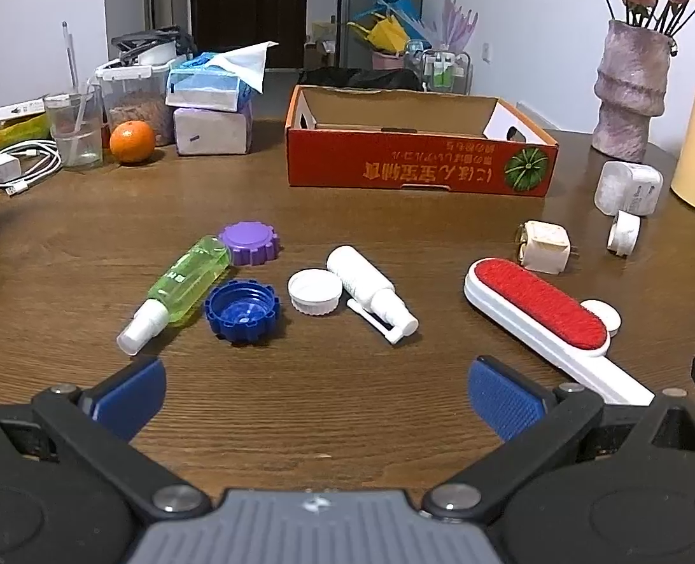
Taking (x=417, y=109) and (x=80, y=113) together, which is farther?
(x=417, y=109)

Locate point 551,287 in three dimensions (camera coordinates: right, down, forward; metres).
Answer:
(0.164, 0.007, 0.360)

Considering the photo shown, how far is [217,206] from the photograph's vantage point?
0.50 meters

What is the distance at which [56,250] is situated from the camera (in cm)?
41.5

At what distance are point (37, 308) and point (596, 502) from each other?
0.41m

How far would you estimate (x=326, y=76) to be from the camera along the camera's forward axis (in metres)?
1.66

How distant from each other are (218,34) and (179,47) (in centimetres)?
437.4

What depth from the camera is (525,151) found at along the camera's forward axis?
529 mm

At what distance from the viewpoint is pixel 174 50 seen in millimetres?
608

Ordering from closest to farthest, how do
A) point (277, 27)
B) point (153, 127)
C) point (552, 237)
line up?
point (552, 237) < point (153, 127) < point (277, 27)

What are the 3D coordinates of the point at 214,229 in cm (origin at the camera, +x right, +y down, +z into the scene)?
(-13.4, -5.2, 46.4)

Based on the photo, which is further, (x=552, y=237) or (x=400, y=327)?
(x=552, y=237)

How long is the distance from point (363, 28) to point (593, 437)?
3.06 m

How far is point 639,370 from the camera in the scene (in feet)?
1.07

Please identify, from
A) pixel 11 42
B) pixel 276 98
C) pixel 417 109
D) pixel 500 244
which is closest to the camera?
pixel 500 244

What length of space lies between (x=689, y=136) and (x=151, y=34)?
0.83 m

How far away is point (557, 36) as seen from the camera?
4.348ft

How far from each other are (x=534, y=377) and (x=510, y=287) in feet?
0.25

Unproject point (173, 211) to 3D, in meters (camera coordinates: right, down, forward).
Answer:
(-0.189, -0.075, 0.490)

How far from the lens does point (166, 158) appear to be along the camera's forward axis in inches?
24.17

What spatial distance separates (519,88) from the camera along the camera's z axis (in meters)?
1.65

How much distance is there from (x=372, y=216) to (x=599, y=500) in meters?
0.46

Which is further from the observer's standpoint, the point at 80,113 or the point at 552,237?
the point at 80,113
